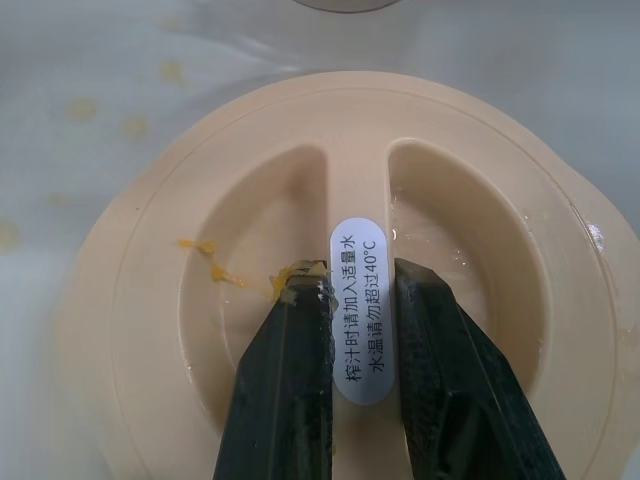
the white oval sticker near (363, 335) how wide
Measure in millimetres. 12 mm
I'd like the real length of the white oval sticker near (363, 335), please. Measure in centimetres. 4.2 cm
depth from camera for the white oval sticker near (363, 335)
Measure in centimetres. 8.5 cm
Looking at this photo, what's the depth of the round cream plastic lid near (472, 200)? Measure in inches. 4.3 in
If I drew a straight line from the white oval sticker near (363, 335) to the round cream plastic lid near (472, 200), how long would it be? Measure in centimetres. 5.2 cm
